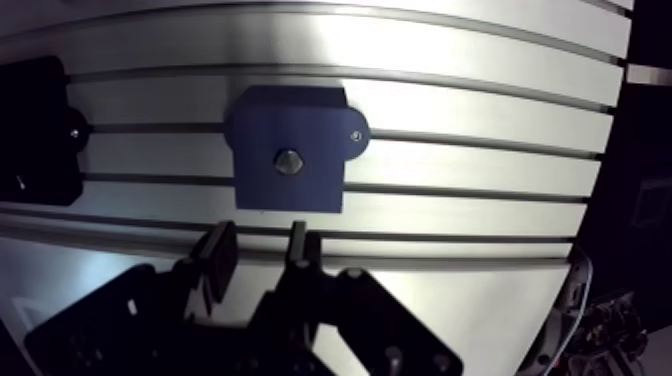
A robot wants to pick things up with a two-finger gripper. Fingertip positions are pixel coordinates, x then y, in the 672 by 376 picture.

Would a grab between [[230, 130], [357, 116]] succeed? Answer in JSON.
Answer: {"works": true}

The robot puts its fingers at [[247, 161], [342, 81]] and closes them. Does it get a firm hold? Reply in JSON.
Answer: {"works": false, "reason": "finger_hits_object"}

